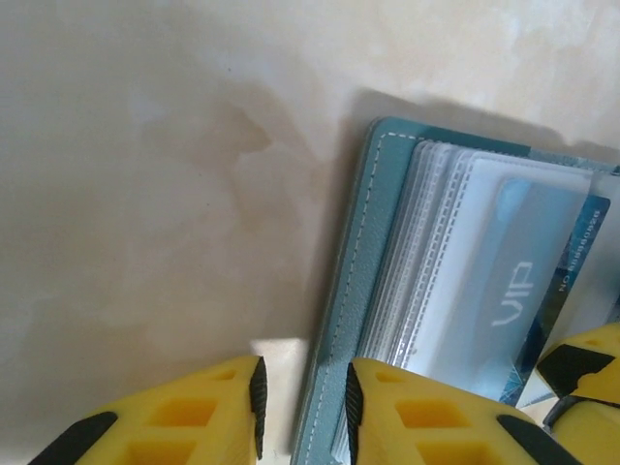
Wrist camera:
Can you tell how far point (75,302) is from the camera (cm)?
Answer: Estimated at 7.2 cm.
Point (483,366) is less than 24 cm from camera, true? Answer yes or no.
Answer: Yes
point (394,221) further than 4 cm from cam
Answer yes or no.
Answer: Yes
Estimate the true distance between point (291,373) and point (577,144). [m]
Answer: Straight line: 0.118 m.
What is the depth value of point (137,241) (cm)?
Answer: Roughly 7.3 cm.
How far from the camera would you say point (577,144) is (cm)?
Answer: 12.5 cm, roughly.
